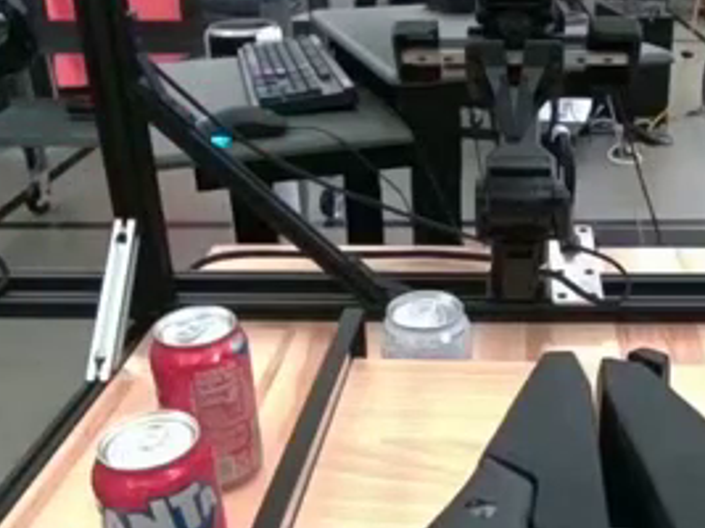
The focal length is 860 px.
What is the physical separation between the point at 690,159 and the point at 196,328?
3.40m

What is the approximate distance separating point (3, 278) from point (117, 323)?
0.660 ft

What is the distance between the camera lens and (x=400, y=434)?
44.9 centimetres

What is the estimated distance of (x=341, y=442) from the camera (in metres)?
0.44

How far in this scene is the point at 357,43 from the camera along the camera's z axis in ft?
4.77

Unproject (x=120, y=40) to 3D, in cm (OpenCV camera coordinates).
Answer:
(-19.6, -19.4, 78.8)

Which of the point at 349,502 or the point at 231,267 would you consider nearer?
the point at 349,502

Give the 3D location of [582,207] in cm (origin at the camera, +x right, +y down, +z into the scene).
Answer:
(87.7, -21.6, 317.2)

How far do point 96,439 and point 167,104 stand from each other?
30.1cm

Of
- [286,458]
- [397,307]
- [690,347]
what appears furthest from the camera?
[690,347]

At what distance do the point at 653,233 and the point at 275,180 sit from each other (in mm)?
2053

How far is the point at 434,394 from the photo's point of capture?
0.48 meters

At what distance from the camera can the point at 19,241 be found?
3142mm

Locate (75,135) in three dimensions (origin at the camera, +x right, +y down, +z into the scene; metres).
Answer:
(-0.879, -0.419, 2.994)

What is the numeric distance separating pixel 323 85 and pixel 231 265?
0.48 metres

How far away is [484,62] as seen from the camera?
2.027 ft

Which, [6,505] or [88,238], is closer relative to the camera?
[6,505]

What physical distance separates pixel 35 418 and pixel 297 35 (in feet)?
3.75

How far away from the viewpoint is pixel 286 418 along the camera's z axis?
0.72 m

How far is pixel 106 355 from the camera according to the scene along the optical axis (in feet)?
2.64

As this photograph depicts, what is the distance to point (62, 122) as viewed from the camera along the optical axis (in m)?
3.12

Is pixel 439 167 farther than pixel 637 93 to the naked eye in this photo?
Yes

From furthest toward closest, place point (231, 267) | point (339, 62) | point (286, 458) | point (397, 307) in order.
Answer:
point (339, 62) > point (231, 267) > point (397, 307) > point (286, 458)
